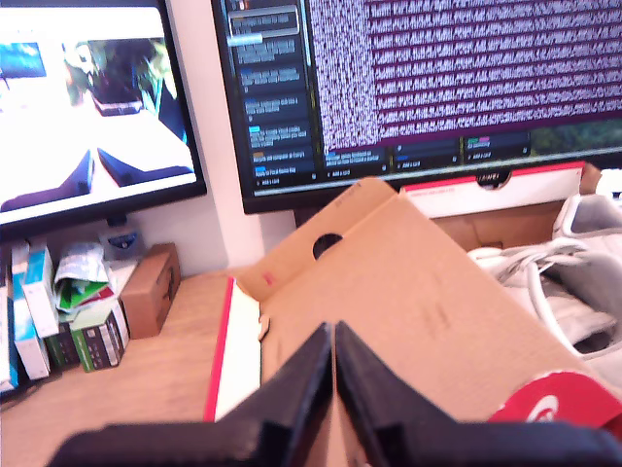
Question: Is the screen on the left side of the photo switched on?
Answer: Yes, it is on.

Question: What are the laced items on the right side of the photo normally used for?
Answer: They are normally worn on the feet to protect them while walking.

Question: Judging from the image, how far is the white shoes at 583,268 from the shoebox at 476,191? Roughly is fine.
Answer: roughly 177mm

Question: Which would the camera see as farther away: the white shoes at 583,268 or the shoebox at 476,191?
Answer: the shoebox

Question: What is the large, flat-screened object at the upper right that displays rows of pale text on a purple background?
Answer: A computer monitor.

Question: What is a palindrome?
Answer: A palindrome is a word or phrase that reads the same forwards and backwards.

